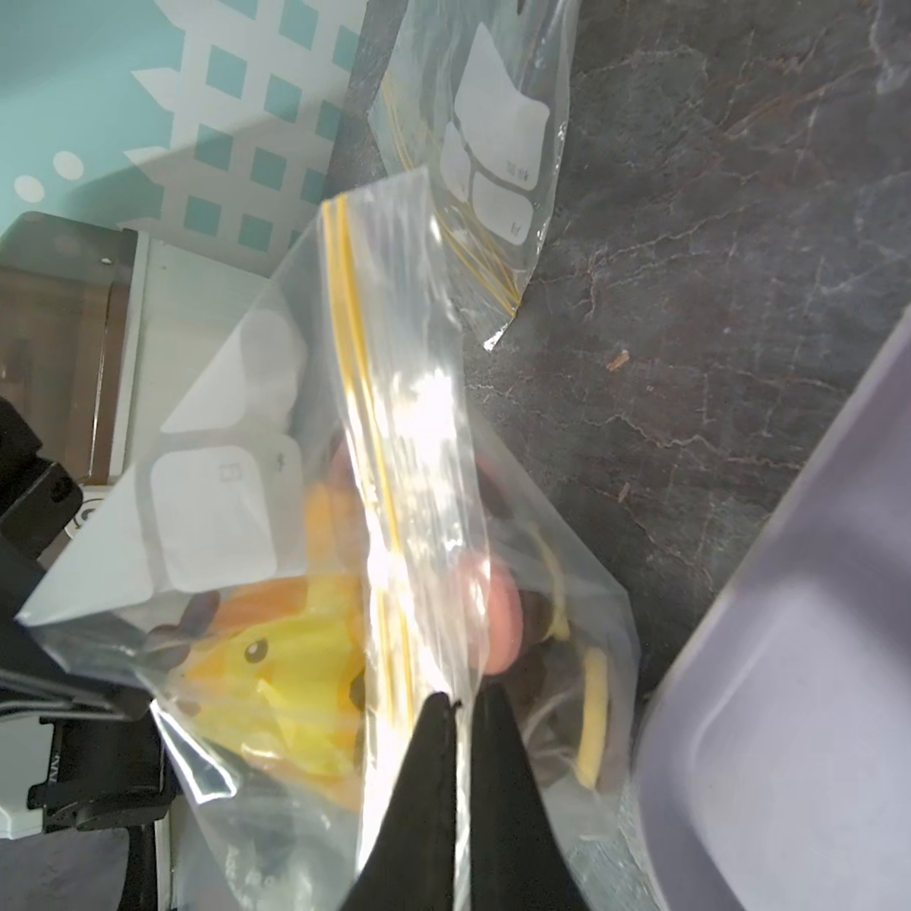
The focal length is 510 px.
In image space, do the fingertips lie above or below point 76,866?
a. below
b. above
b
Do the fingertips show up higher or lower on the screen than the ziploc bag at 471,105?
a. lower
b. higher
a
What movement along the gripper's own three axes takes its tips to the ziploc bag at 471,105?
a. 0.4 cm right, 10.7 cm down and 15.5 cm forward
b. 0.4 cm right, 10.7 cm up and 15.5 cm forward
b
